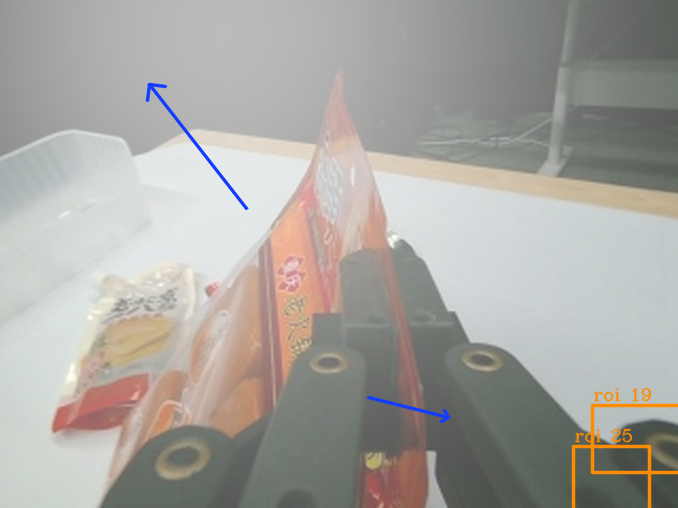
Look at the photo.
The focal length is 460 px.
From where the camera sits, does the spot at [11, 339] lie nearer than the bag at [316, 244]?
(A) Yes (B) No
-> B
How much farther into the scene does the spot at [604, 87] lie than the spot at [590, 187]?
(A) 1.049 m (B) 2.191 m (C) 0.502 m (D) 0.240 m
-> A
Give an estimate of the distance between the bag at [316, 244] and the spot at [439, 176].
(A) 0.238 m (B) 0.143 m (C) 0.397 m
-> C
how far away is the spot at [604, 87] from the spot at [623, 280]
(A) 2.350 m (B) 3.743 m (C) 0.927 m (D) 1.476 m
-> D
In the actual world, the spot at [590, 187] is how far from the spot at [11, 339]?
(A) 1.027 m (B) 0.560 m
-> B
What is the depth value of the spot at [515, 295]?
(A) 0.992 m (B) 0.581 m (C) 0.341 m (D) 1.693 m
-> C
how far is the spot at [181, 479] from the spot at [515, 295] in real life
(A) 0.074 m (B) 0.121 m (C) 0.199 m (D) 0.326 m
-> D
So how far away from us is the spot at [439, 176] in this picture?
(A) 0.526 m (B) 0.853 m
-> A
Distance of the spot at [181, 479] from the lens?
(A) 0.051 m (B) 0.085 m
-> A
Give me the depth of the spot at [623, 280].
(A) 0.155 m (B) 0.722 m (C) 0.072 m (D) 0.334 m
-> D
